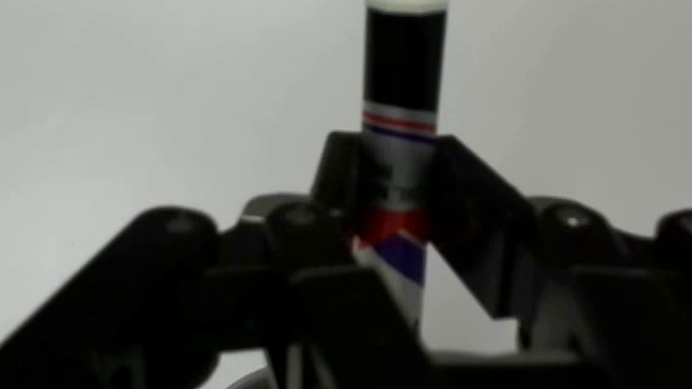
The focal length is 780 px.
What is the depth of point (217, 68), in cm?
42.1
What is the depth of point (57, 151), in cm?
39.6
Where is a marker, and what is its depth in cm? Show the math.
Location: (405, 4)
Opposite edges: (364, 148), (431, 154)
Size in the image = √((431 - 364)² + (154 - 148)²) = 67 px
True size ≈ 1.3 cm
Distance from the camera = focal length · true size / size in the image = 780 · 1.3 / 67 = 15.1 cm
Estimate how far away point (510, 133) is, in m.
0.419
